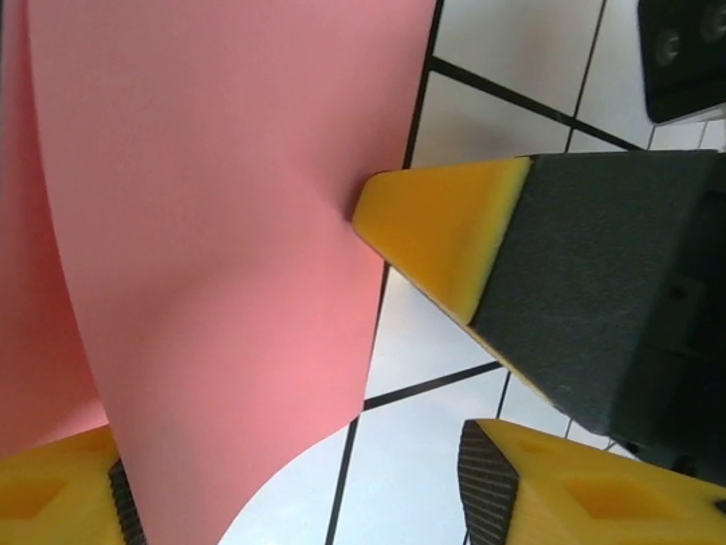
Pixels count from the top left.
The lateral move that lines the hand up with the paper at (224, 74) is 1.7 cm left.
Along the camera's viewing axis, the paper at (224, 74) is 10.1 cm out.
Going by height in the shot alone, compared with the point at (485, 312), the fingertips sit lower.
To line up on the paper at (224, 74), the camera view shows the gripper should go up.
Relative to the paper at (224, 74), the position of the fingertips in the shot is lower.
